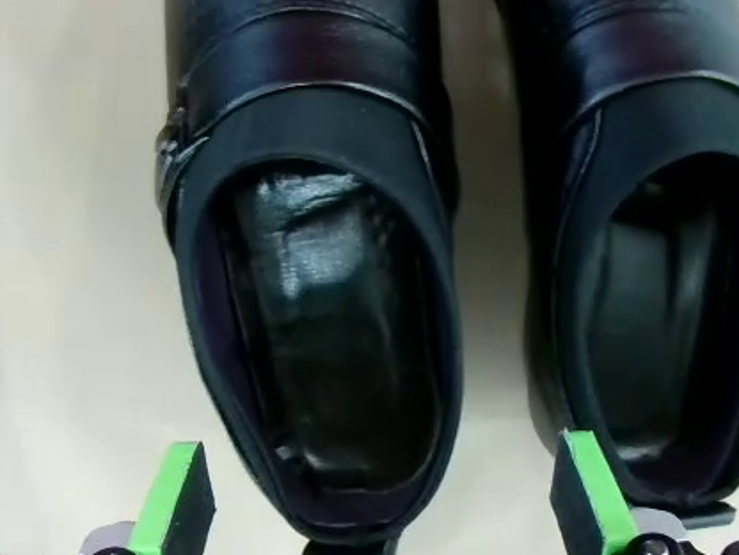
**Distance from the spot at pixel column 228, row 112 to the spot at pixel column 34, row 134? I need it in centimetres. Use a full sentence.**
As the crow flies, the spot at pixel column 34, row 134 to the spot at pixel column 228, row 112 is 13.1 cm.

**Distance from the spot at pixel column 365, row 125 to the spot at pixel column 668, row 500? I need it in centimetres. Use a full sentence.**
As the crow flies, the spot at pixel column 668, row 500 to the spot at pixel column 365, row 125 is 12.9 cm.

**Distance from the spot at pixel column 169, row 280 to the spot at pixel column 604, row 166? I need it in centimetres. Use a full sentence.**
As the crow flies, the spot at pixel column 604, row 166 to the spot at pixel column 169, row 280 is 16.8 cm.

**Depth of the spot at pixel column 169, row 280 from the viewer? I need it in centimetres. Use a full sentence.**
Looking through the camera, the spot at pixel column 169, row 280 is about 23.9 cm away.

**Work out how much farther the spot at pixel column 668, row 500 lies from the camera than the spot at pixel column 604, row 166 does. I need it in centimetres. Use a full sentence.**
Depth-wise, the spot at pixel column 668, row 500 exceeds the spot at pixel column 604, row 166 by 2.5 cm.

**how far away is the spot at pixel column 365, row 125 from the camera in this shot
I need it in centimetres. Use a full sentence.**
The spot at pixel column 365, row 125 sits 13.4 cm from the camera.

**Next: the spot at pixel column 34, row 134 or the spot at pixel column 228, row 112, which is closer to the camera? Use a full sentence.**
From the camera's viewpoint, the closer of the spot at pixel column 34, row 134 and the spot at pixel column 228, row 112 is the spot at pixel column 228, row 112.

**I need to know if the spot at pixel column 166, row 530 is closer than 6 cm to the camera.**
Nope

